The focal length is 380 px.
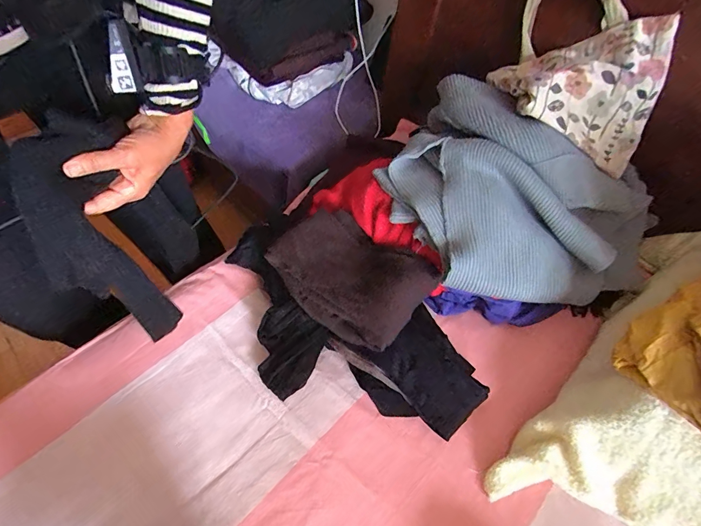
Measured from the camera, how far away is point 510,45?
2.142 ft

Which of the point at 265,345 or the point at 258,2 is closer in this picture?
the point at 265,345

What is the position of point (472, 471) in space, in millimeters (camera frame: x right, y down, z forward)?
(148, 255, 453)

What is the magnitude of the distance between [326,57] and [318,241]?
1.917ft

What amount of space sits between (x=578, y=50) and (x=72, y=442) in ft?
2.93

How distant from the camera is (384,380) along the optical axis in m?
0.50

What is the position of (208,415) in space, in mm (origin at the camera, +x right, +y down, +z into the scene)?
(-193, 208, 507)

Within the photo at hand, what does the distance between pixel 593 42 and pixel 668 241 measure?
309 mm

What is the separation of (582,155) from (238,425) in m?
0.59

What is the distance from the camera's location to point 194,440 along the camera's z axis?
1.598 feet

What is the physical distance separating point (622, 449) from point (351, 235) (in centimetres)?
42.5

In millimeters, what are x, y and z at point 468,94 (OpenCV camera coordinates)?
(180, -256, 588)

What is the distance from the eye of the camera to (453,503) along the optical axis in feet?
1.42

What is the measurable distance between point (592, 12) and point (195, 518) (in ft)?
2.76

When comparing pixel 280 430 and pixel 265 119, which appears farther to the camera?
pixel 265 119

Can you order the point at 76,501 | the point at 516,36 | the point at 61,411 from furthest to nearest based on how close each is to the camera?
the point at 516,36 → the point at 61,411 → the point at 76,501

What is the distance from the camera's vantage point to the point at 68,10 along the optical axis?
26.4 centimetres

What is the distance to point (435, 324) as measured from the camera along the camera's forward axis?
0.55 metres

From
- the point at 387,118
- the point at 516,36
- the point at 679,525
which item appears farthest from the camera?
the point at 387,118

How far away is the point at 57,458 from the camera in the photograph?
0.48 m

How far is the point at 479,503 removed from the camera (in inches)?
17.08

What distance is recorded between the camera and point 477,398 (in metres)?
0.46

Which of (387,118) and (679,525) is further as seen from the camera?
(387,118)
